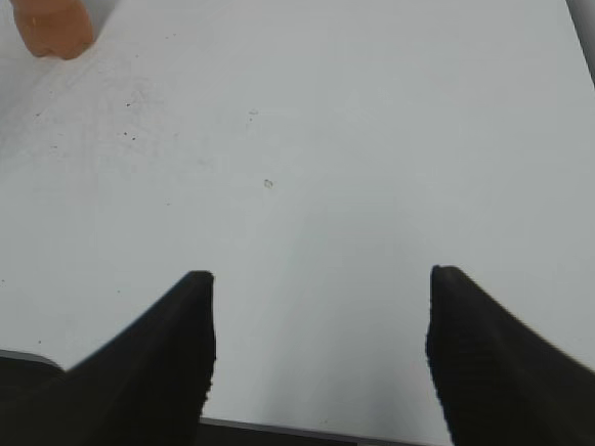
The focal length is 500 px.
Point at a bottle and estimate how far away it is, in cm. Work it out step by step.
Position in the image: (51, 16)
Edge pixels: (16, 24), (81, 2)
Span in the image = √((81 - 16)² + (24 - 2)²) = 69 px
Real span ≈ 5.8 cm
Depth = focal length · real span / span in the image = 500 · 5.8 / 69 = 42.0 cm
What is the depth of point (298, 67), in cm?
50.5
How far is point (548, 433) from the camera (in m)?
0.06
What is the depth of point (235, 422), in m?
0.30
